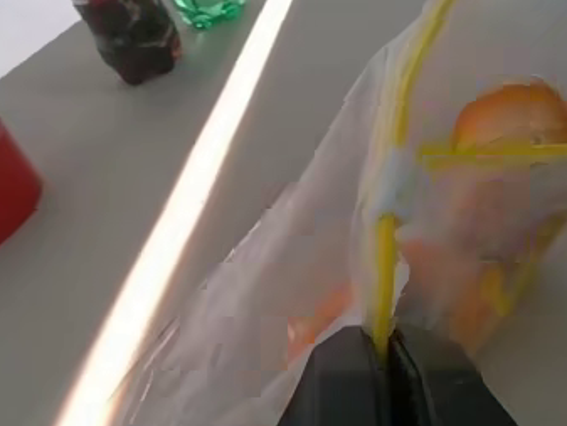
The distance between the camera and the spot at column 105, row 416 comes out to 25.4 centimeters.
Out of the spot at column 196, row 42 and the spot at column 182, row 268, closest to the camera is the spot at column 182, row 268.
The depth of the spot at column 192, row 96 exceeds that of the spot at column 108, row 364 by 19.3 centimeters.
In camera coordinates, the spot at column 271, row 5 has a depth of 55.8 centimeters.
